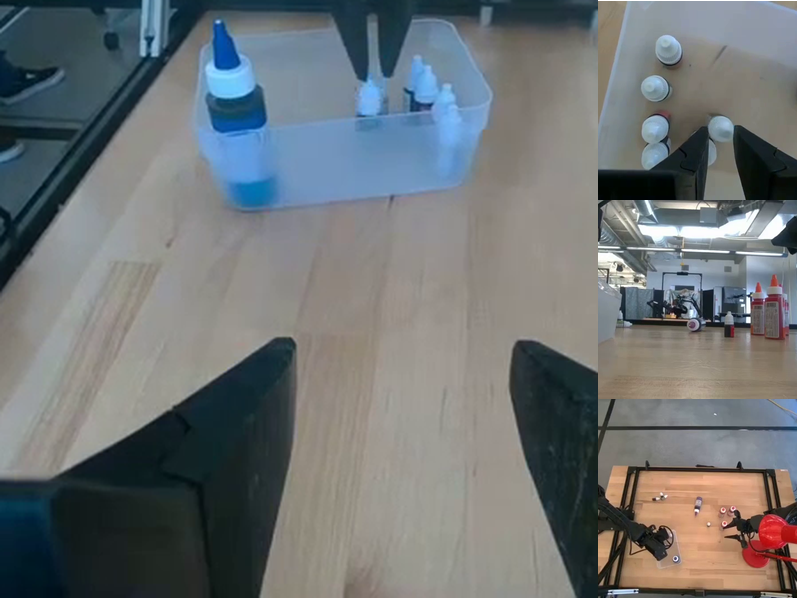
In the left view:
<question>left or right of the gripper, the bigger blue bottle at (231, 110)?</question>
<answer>left</answer>
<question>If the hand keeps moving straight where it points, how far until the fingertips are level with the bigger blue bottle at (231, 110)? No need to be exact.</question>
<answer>25 centimetres</answer>
